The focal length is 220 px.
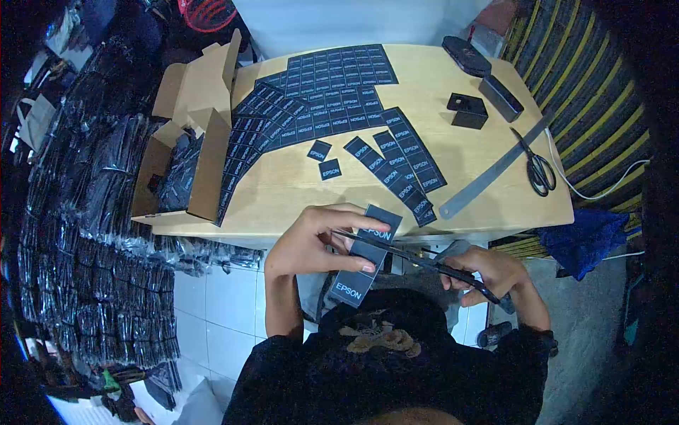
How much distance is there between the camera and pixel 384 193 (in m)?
0.391

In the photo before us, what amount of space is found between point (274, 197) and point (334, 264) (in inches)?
9.45

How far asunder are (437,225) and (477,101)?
0.292m

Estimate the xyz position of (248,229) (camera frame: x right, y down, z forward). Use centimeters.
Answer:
(-16.4, 3.1, 43.4)

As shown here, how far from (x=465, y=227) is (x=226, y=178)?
1.742ft

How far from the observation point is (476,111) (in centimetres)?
34.5

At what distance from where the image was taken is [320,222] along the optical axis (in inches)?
8.89

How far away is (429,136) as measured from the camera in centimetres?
40.0

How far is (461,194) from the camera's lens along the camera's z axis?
0.361 m

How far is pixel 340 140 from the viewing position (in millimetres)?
439

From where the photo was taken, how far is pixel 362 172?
0.406 m

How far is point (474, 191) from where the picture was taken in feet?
1.171

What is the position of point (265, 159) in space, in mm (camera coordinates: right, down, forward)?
(-135, -121, 458)

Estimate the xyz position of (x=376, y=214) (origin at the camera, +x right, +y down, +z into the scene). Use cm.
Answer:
(5.3, 0.0, 22.9)

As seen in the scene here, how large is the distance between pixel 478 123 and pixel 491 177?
12.1cm

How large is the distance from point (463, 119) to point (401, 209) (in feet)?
0.804

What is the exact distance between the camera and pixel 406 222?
14.47 inches
